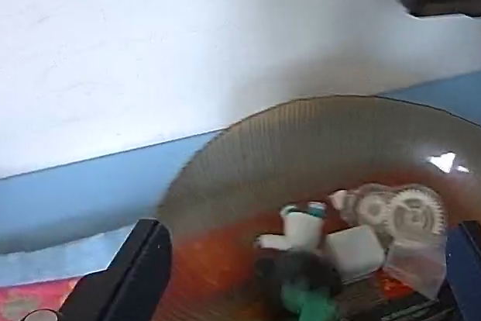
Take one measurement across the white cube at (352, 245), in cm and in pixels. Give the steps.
Real size ≈ 3.0 cm
Edge pixels: (346, 229), (363, 276)
Apparent size = √((363 − 346)² + (276 − 229)²) = 50 px
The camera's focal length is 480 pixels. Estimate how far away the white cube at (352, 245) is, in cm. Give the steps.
Distance = focal length × real size / apparent size = 480 × 3.0 / 50 = 28.8 cm
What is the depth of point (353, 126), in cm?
30.8
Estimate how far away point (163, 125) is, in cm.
34.2
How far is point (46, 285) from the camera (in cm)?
22.5
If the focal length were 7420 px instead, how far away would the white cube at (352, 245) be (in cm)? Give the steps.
Distance = focal length × real size / apparent size = 7420 × 3.0 / 50 = 445.2 cm
